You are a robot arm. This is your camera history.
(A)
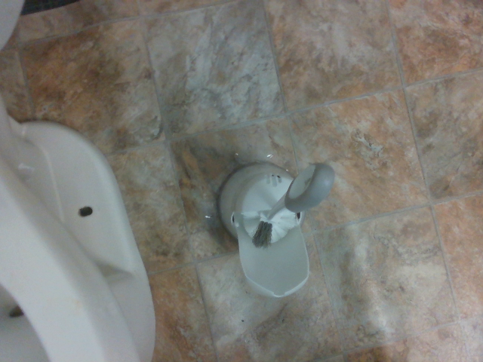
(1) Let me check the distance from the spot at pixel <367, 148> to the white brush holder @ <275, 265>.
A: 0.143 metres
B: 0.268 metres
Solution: B
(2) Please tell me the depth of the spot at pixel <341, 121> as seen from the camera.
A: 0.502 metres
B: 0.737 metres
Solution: B
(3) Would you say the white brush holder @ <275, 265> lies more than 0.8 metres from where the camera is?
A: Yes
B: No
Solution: B
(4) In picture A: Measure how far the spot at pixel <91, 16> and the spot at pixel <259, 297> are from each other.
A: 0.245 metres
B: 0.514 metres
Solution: B
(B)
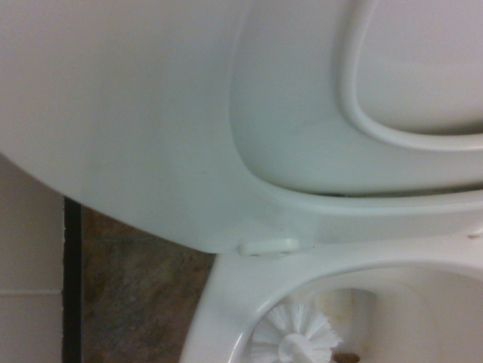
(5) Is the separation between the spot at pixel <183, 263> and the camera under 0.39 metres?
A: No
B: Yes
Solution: A
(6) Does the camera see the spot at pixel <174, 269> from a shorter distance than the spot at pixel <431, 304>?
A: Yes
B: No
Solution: B
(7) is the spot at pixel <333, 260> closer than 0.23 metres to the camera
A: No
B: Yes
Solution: A
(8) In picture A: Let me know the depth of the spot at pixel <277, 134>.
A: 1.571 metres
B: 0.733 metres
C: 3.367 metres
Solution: B
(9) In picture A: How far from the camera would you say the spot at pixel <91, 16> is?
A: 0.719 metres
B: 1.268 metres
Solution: A
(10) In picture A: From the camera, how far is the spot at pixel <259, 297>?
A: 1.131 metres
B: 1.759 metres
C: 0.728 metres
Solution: C
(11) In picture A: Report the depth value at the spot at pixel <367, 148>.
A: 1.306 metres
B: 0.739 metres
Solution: B
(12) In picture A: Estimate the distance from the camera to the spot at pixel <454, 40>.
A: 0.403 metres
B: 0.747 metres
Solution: B
